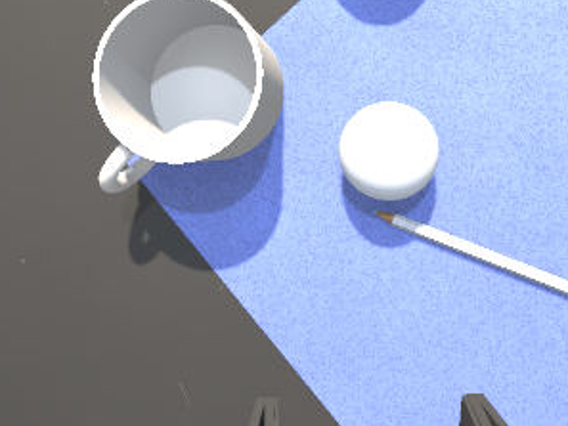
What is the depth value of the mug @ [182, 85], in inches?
The depth is 15.4in.

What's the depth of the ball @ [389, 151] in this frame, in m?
I'd say 0.327m.

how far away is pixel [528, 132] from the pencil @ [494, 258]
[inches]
Straight line: 3.1in.

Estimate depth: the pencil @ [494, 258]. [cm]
I'd say 37.5cm.

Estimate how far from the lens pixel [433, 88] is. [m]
I'd estimate 0.376m.

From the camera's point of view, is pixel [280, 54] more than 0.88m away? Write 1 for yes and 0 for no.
0

